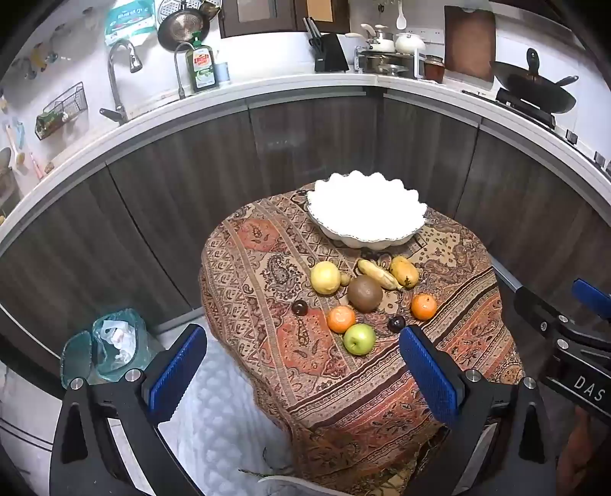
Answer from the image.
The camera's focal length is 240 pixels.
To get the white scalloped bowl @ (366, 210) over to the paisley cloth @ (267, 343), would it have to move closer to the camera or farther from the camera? closer
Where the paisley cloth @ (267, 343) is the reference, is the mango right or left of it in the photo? right
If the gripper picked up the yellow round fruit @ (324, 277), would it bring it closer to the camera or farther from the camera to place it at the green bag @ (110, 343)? farther
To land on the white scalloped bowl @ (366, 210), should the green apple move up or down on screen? up
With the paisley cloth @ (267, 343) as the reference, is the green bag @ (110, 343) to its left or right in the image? left
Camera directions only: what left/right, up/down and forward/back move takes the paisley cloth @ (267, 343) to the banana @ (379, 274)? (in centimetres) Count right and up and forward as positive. [20.0, 11.0, 5.7]
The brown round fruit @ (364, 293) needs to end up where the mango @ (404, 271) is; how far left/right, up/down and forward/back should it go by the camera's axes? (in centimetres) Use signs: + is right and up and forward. [8.8, 3.5, 3.6]
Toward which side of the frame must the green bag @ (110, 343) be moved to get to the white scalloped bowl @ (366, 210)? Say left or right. right
